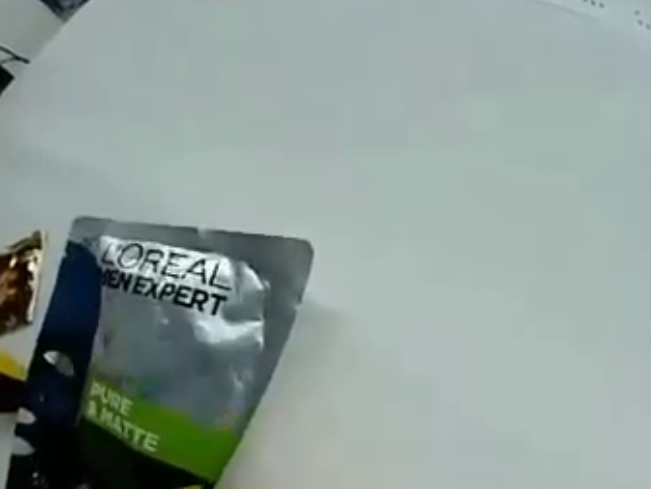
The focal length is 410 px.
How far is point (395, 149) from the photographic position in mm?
169

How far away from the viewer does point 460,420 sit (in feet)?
0.374

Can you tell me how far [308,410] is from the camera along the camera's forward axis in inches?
4.96

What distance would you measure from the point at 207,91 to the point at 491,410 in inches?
8.49

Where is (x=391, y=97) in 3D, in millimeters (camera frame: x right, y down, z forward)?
(34, -69, 185)

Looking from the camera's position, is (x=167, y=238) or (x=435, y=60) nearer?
(x=167, y=238)

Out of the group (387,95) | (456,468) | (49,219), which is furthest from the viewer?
(49,219)

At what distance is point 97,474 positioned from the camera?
11.5cm

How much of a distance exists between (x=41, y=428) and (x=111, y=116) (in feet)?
0.694

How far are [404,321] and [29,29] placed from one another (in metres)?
2.063

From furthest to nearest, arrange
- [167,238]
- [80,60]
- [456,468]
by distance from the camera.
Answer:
[80,60] > [167,238] > [456,468]

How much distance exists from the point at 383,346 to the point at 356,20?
19.3 centimetres

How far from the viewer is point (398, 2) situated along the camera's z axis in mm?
225

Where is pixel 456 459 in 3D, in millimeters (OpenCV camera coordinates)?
(44, 61, 108)

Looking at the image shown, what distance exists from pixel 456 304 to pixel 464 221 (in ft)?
0.105

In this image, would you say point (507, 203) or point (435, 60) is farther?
point (435, 60)

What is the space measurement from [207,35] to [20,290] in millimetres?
217

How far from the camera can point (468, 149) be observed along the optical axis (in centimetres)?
16.1

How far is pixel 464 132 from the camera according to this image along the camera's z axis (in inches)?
6.52

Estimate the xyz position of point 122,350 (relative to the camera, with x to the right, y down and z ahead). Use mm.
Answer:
(-71, 37, 128)

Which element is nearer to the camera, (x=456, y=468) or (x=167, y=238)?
(x=456, y=468)

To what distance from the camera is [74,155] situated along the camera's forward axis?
24.1 centimetres

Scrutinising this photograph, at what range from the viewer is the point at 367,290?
0.142 m
